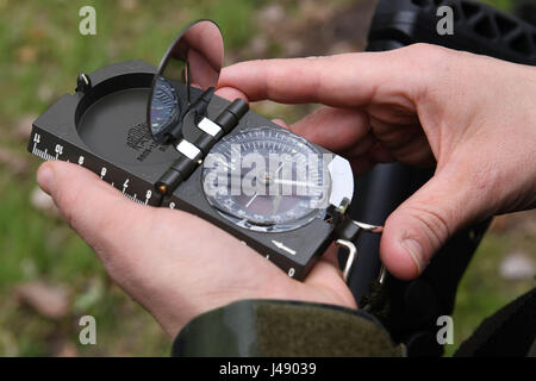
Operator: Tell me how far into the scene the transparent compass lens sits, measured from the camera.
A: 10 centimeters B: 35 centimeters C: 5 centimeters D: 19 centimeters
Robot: B
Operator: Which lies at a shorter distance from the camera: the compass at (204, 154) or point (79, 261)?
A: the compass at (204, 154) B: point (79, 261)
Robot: A
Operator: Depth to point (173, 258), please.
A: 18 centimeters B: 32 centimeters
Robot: B
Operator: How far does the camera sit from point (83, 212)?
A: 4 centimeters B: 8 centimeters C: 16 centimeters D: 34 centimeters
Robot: D
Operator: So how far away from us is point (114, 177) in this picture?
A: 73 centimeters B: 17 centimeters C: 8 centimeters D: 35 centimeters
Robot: D
